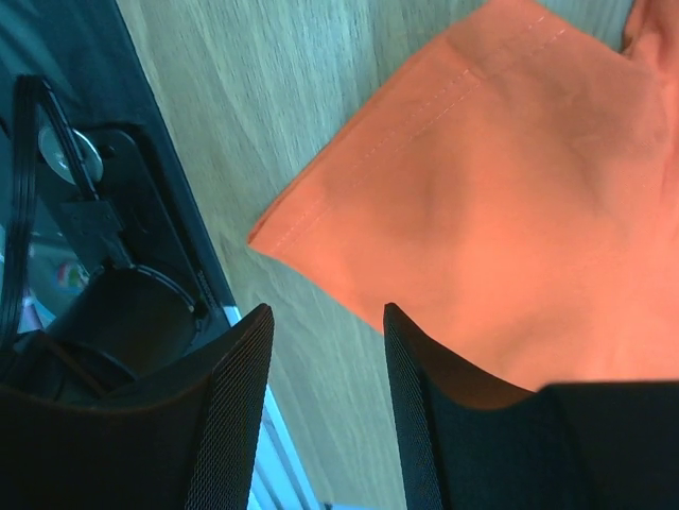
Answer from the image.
[request] what depth is the point at (54, 362) at
[reply] ~14.7 centimetres
[request] Depth estimate for the point at (288, 427), please.
[reply] ~31.7 centimetres
[request] If you measured from the camera, how much farther would the point at (161, 120) be than the point at (157, 395)?
[reply] ~10.9 centimetres
